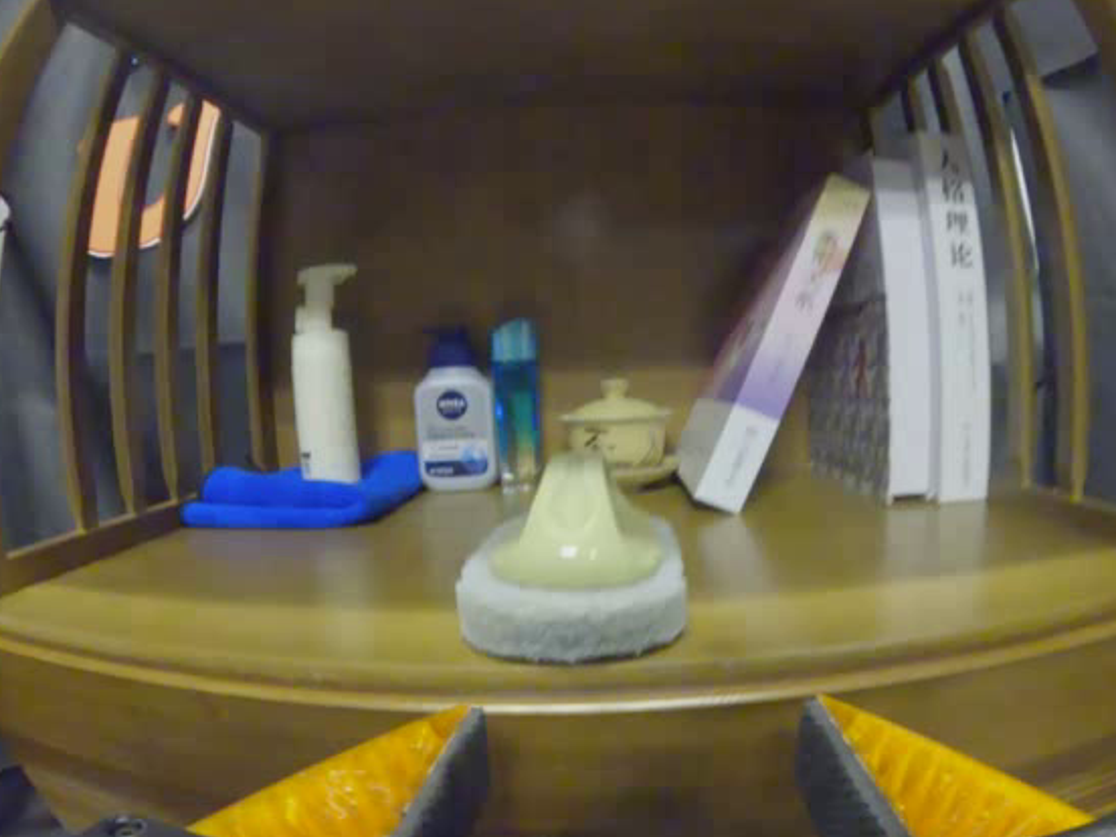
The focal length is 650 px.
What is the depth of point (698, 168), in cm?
50.3
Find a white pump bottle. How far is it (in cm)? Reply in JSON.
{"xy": [324, 379], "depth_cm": 43.5}
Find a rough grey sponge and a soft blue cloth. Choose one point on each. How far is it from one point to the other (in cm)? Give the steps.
Rough grey sponge: at (559, 625), depth ≈ 18.4 cm
Soft blue cloth: at (253, 500), depth ≈ 37.7 cm
Offset in the image plane ≈ 23.1 cm
Depth offset = 37.7 - 18.4 = 19.3 cm
Straight-line distance = √(offset in the image plane² + depth offset²) = √(23.1² + 19.3²) = 30.1 cm
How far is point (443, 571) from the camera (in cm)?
28.7
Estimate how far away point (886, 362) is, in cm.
36.9
